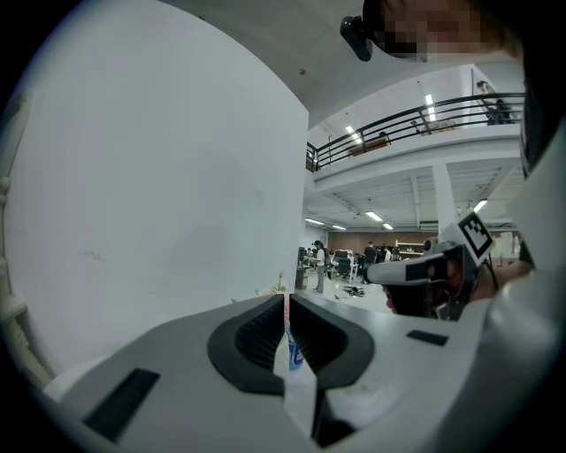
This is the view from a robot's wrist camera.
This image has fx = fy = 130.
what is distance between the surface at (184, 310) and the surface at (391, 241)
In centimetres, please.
Best guess: 609.2 cm.
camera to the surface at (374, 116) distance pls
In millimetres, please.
Approximately 3593 mm.
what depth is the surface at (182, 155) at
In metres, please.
Somewhere near 0.348 m.
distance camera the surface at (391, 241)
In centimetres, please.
Around 443.0 cm.
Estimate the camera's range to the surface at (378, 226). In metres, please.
Its depth is about 4.560 m.
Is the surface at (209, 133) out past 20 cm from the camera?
yes
